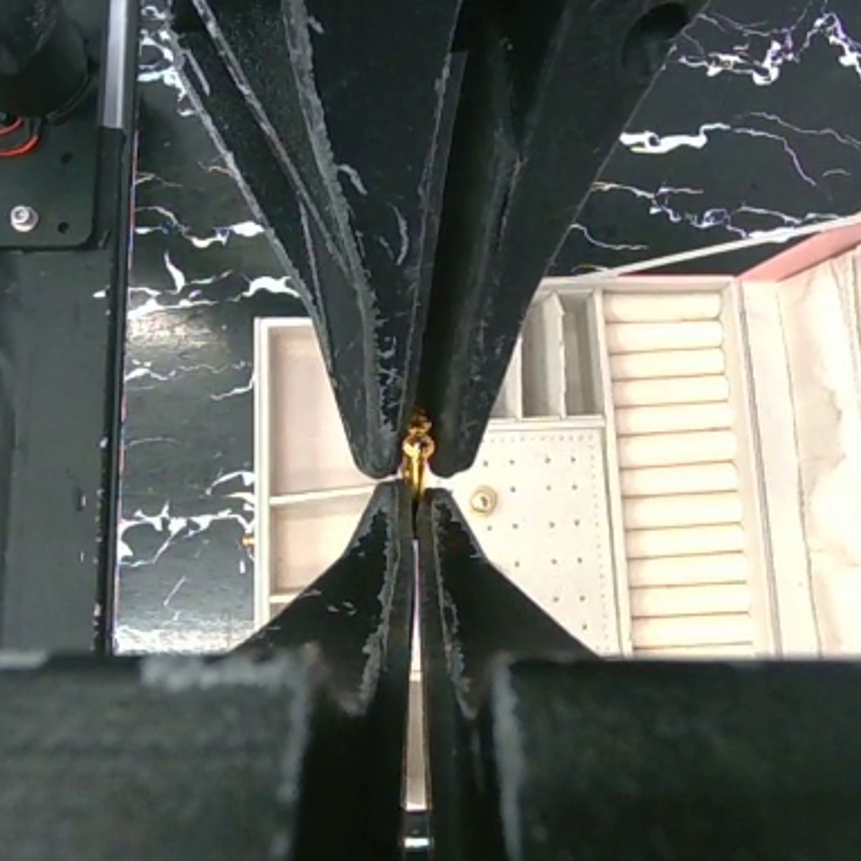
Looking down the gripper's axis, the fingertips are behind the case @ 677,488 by 14.4 centimetres.
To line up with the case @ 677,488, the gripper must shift right.
